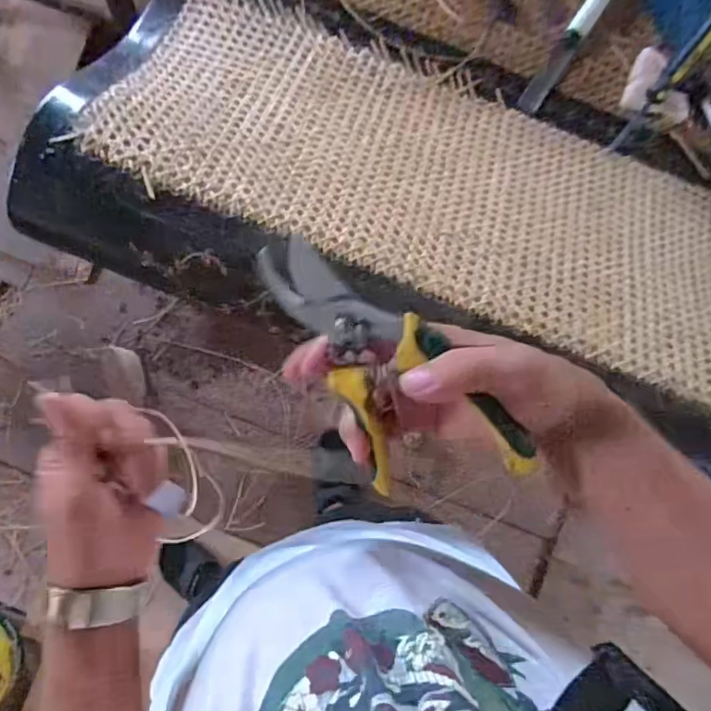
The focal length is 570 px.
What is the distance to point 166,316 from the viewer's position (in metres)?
1.34

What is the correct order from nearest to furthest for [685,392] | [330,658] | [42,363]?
[330,658] → [685,392] → [42,363]

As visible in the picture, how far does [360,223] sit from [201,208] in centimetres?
14.4

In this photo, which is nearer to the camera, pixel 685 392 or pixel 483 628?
pixel 483 628

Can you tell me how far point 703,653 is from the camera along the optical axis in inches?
14.16

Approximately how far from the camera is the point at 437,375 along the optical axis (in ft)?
1.01

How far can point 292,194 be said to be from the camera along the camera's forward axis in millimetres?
543

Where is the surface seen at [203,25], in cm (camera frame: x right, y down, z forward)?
(-17.2, -35.6, 65.8)

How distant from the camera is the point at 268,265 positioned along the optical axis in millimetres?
318

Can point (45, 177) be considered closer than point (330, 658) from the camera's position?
No

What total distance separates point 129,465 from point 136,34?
0.50m

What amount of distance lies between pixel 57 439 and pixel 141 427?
0.06 meters

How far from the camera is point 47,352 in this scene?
1.26m

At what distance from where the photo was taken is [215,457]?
50.71 inches

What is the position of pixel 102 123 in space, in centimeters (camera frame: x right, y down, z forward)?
(-22.8, -20.4, 51.2)

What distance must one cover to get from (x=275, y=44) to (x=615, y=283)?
1.433 feet

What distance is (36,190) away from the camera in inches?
19.43

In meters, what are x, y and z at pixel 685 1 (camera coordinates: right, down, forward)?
(0.341, -0.369, 0.724)

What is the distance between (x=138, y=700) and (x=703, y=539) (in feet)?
1.19

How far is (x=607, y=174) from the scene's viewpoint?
70.8 centimetres

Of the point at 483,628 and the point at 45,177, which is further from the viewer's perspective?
the point at 45,177

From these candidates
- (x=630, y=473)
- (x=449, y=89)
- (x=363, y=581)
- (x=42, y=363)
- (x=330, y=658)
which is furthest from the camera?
(x=42, y=363)

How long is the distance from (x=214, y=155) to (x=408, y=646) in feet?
1.47
